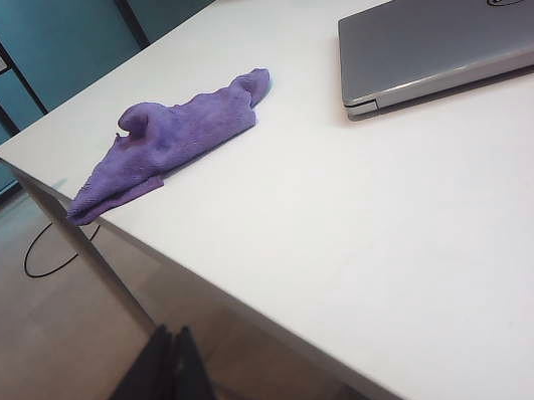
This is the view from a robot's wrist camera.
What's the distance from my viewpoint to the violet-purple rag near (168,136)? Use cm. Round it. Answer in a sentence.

It's 49cm away.

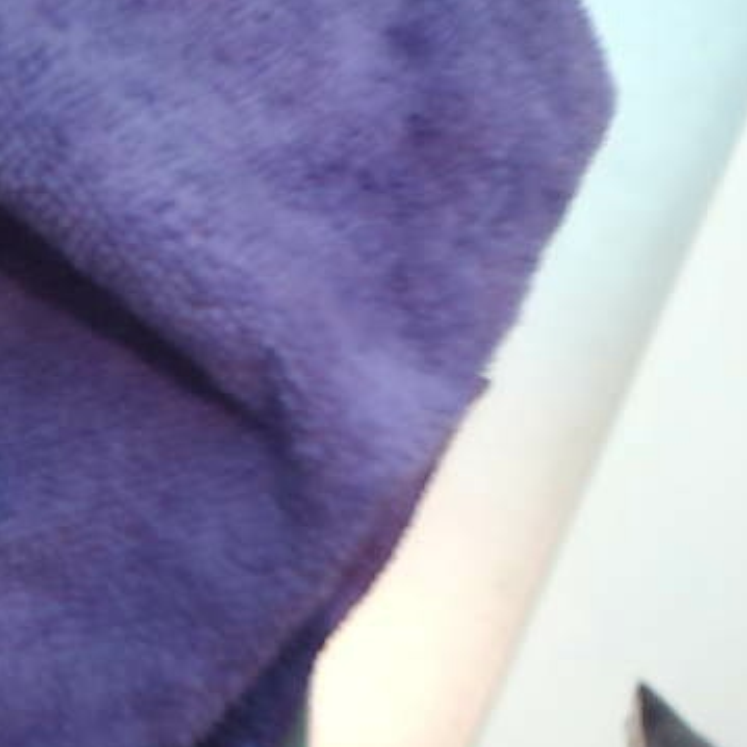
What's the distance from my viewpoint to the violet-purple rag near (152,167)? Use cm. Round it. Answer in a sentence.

It's 13cm away.

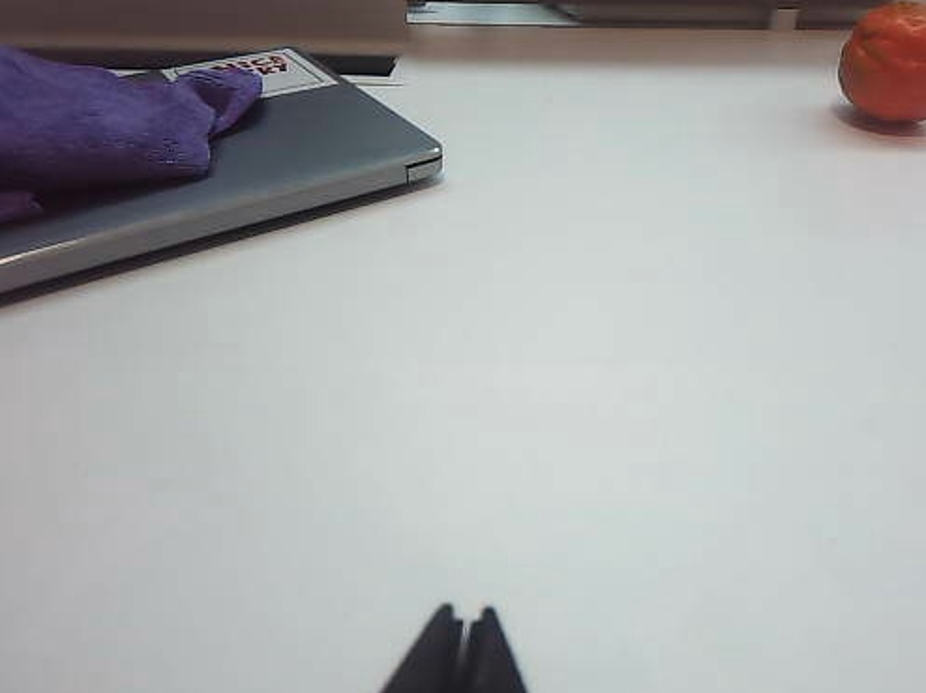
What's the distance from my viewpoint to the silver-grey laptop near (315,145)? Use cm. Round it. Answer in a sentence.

It's 48cm away.

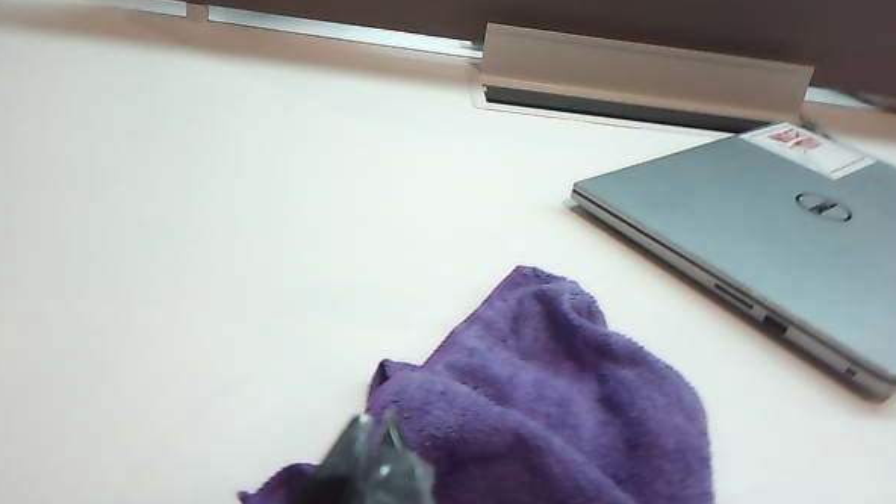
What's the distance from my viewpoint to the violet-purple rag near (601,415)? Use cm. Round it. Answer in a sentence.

It's 31cm away.

